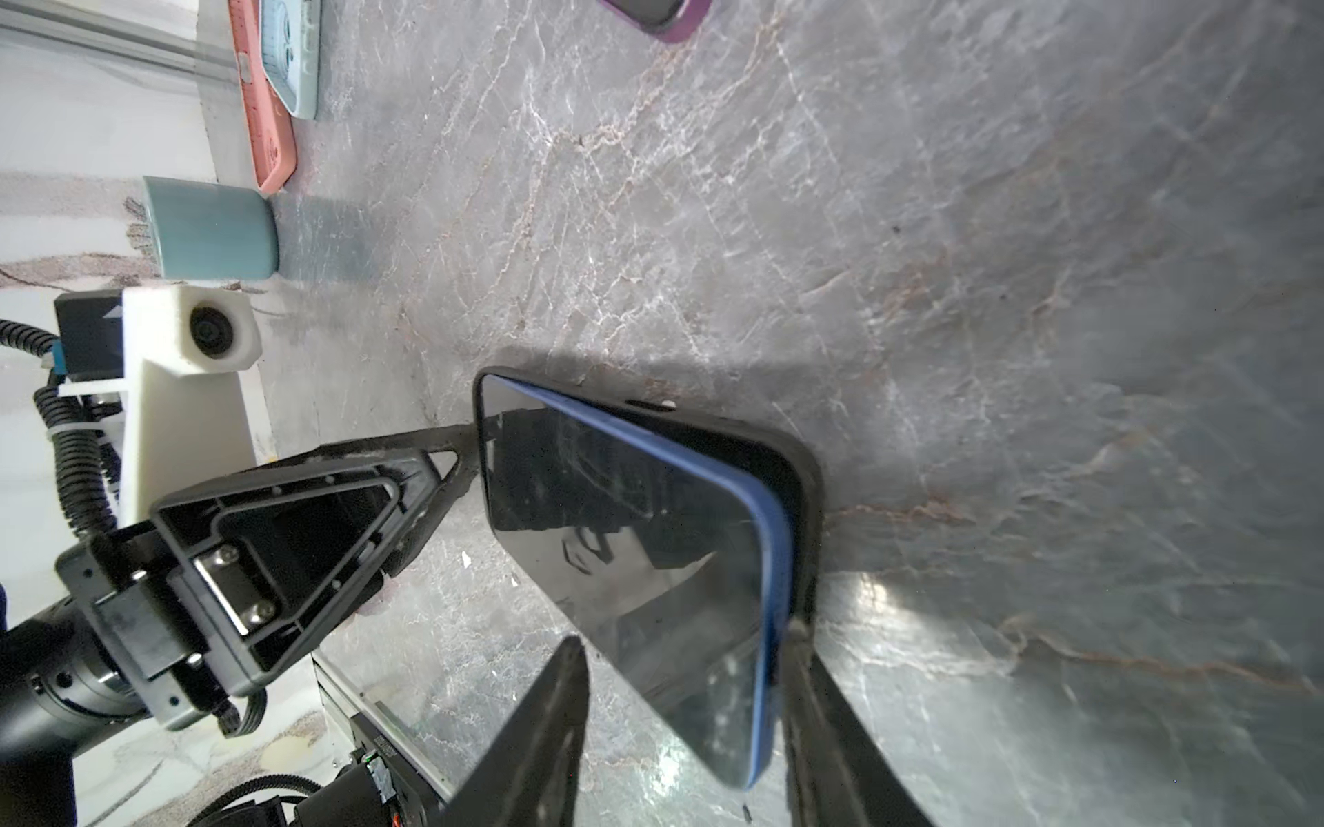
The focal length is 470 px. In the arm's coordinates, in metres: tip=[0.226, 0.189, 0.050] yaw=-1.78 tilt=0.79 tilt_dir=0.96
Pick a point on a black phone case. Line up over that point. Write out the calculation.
Black phone case: at (805, 502)
Going straight down, the gripper lands at: (727, 619)
Error right in the image ≈ 0.010 m
Error up in the image ≈ 0.025 m
Image right, in the arm's axes = (cos(yaw), sin(yaw)) = (cos(-1.78), sin(-1.78)) = (-0.208, -0.978)
Image up, in the arm's axes = (-sin(yaw), cos(yaw)) = (0.978, -0.208)
Move = error right × image right + error up × image up = 0.010 × (-0.208, -0.978) + 0.025 × (0.978, -0.208) = (0.022, -0.015) m
New position = tip + move = (0.226, 0.189) + (0.022, -0.015) = (0.248, 0.174) m
Distance to move = √(0.022² + (-0.015)²) = 0.027 m
Already lined up (within 0.02 m)? 0.027 ≥ 0.02, so no
